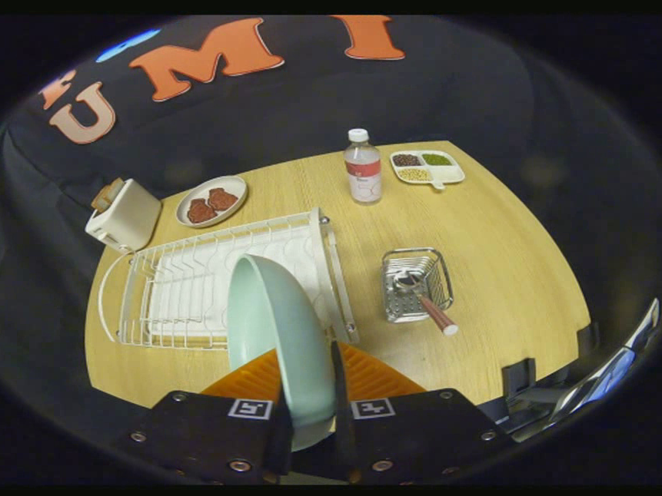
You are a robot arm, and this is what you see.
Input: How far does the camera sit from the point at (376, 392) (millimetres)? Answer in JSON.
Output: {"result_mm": 84}
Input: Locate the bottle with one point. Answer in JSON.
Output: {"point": [362, 170]}
